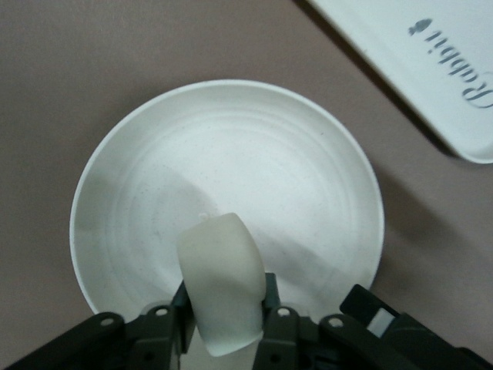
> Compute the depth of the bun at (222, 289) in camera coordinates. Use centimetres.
13.0
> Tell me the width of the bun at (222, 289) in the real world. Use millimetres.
35
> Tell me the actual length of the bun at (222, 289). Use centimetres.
6.0
